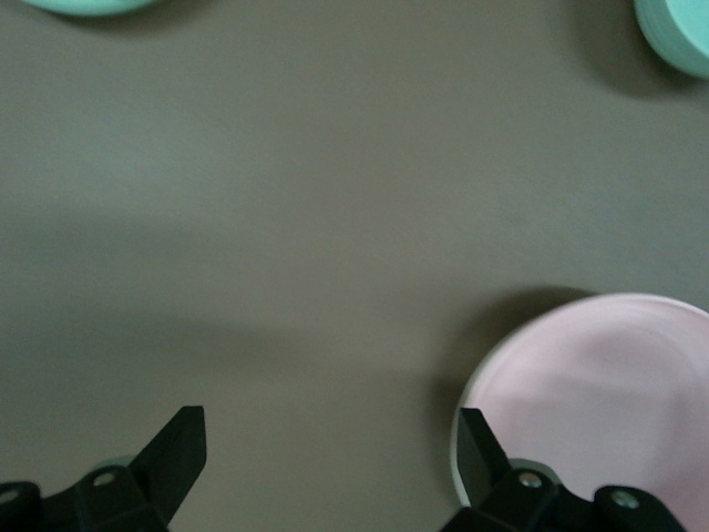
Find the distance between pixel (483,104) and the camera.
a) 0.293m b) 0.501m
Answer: a
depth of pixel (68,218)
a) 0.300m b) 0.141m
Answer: a
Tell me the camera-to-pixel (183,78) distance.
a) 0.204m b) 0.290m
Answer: b
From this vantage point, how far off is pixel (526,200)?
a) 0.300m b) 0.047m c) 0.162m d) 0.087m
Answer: a
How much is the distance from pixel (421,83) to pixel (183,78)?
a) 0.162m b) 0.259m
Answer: a
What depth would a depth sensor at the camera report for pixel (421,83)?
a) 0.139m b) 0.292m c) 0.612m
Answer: b
